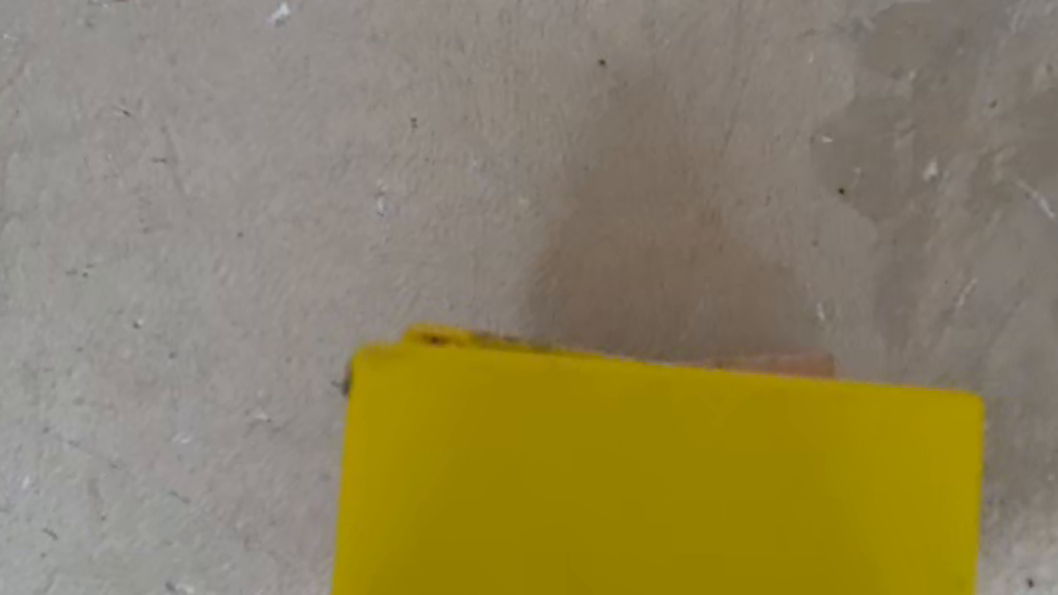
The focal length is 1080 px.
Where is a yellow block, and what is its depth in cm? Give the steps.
Position in the image: (615, 531)
Edge pixels: (340, 501), (976, 556)
Apparent span = sqrt((976 - 340)**2 + (556 - 501)**2) = 638 px
True span ~ 5.7 cm
Distance from the camera = focal length * true span / apparent span = 1080 * 5.7 / 638 = 9.6 cm
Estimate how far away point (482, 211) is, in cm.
17.2
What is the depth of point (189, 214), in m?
0.171
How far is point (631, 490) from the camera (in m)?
0.097
